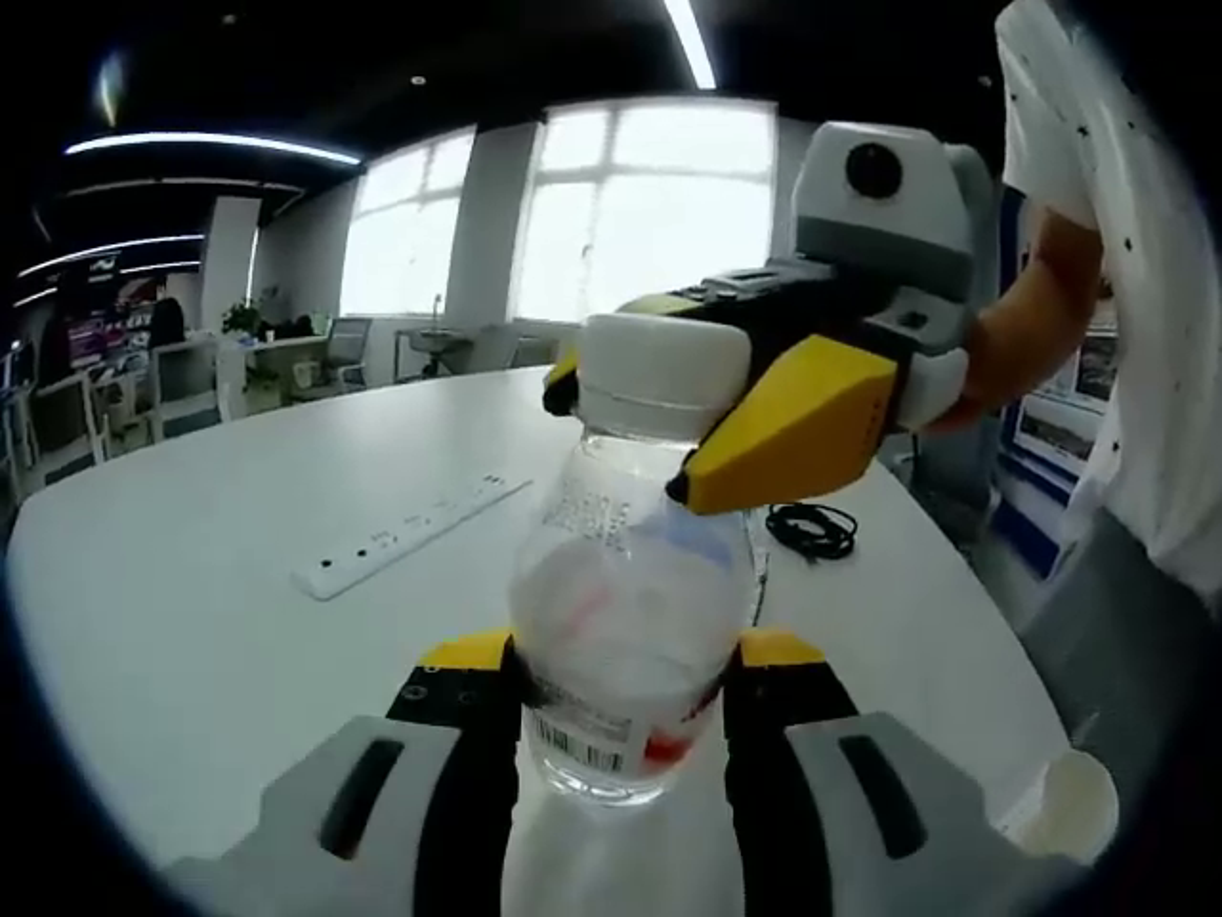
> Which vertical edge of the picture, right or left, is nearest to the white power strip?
Left
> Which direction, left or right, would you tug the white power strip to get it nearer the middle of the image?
Right
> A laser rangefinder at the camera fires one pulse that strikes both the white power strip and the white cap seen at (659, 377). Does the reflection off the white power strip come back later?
Yes
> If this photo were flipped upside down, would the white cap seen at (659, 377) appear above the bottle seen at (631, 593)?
No
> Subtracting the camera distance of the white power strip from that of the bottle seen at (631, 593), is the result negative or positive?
Negative
